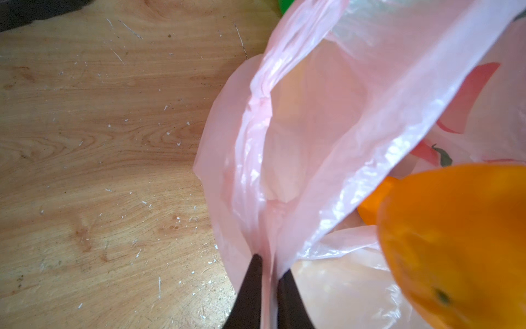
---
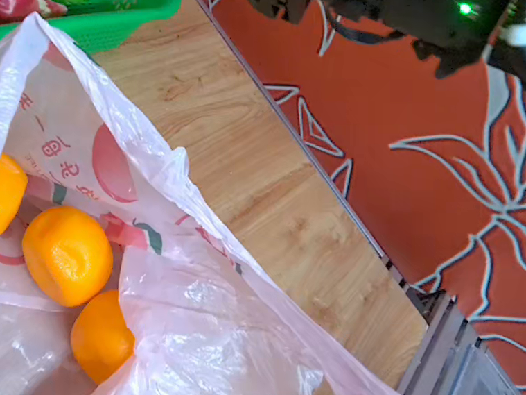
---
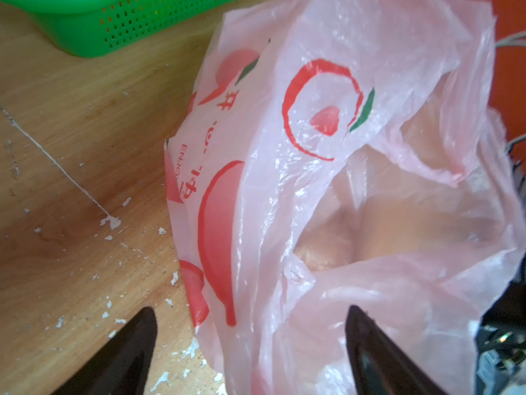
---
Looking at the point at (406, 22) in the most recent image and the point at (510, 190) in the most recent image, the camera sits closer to the point at (406, 22) in the most recent image.
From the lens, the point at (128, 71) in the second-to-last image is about 21.7 inches away.
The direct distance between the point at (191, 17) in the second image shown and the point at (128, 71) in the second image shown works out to 7.2 inches.
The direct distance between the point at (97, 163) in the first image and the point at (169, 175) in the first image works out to 3.0 inches.
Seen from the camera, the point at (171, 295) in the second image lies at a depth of 13.5 inches.
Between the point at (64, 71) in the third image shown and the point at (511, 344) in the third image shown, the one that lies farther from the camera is the point at (511, 344) in the third image shown.
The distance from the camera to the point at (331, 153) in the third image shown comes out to 4.8 inches.
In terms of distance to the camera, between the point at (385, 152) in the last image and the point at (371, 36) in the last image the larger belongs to the point at (385, 152) in the last image.
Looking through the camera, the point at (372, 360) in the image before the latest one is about 23.9 inches away.
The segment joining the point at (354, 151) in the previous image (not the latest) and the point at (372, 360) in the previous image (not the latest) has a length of 11.7 inches.
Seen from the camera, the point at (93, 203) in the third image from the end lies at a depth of 8.1 inches.
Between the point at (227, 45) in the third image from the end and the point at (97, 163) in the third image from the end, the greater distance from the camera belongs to the point at (227, 45) in the third image from the end.
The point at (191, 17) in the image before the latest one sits 27.1 inches from the camera.
